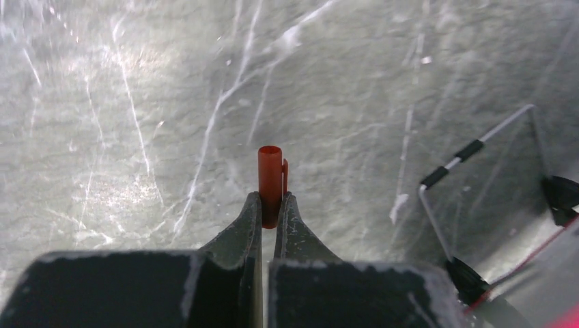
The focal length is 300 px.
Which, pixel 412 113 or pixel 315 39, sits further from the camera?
pixel 412 113

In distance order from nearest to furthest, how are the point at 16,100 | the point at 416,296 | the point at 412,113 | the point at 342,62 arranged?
the point at 416,296 → the point at 16,100 → the point at 342,62 → the point at 412,113

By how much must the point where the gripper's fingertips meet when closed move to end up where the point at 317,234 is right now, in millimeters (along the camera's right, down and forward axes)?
(31, 43, 114)

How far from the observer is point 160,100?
0.641ft

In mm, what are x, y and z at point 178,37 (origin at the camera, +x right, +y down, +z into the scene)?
(-71, -83, 189)

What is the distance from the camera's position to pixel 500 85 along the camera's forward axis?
27.8 cm

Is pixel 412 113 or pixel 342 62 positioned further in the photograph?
pixel 412 113

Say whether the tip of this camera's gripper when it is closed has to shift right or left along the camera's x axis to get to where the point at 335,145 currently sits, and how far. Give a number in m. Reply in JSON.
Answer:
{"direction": "right", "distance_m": 0.045}

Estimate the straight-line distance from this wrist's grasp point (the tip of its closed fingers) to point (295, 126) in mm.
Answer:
94

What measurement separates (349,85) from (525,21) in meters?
0.184

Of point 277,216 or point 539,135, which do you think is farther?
point 539,135

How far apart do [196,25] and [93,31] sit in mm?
60

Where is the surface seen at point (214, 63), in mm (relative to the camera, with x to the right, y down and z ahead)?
(-50, -69, 199)

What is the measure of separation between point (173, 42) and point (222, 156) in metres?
0.082

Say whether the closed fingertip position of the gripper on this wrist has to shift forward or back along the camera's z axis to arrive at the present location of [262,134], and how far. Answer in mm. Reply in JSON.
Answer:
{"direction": "forward", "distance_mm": 74}

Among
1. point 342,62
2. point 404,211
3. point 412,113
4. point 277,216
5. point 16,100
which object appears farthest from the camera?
point 404,211

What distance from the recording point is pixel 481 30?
0.836 ft

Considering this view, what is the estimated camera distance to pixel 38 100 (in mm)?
176

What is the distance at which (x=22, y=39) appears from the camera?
0.545ft

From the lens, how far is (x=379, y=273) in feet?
0.112

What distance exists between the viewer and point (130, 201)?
0.682 feet

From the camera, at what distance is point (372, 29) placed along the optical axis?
22.5 centimetres

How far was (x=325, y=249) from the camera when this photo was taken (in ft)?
0.263

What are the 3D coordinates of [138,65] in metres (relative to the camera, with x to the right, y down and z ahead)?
(-0.095, -0.064, 0.186)

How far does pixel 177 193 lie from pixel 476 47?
0.280 meters

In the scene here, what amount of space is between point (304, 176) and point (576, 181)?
13.82 inches

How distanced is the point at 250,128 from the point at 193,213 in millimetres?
78
